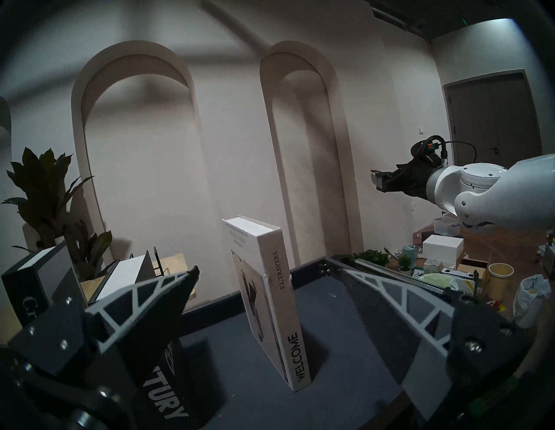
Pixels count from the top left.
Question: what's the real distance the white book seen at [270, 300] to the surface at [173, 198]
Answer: 4.7 ft

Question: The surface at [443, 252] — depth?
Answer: 5.1 ft

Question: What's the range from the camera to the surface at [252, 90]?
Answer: 4.8 ft

